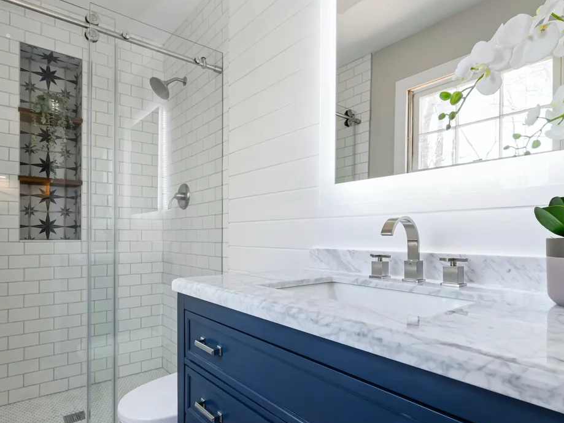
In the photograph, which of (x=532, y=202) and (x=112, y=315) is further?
(x=112, y=315)

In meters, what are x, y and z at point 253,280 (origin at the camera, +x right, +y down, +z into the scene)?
(-0.09, 0.21, 1.11)

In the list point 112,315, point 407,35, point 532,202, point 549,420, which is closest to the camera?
point 549,420

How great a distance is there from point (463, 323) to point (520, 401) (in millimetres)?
176

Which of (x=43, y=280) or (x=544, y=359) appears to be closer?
(x=544, y=359)

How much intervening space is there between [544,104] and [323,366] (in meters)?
0.89

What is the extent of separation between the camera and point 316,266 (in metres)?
1.50

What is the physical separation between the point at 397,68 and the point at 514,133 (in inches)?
19.3

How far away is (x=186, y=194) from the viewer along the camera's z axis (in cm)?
233

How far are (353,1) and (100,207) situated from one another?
160 centimetres

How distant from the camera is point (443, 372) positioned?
0.47m

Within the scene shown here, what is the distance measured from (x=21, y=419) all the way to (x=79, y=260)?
3.15 feet

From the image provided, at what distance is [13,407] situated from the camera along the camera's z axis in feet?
7.01

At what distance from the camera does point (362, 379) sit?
597mm

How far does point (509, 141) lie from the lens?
3.51 ft

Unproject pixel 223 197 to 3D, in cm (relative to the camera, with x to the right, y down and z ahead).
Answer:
(-36, -8, 225)

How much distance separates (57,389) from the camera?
2.28 m

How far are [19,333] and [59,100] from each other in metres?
1.52

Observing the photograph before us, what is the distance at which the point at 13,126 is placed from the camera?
89.6 inches

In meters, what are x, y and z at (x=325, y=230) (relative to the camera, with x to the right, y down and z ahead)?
(0.17, 0.08, 1.51)

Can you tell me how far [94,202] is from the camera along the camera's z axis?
202 cm

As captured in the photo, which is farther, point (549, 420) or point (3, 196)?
point (3, 196)

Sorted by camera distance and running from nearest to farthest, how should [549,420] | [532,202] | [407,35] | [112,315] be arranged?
[549,420] → [532,202] → [407,35] → [112,315]
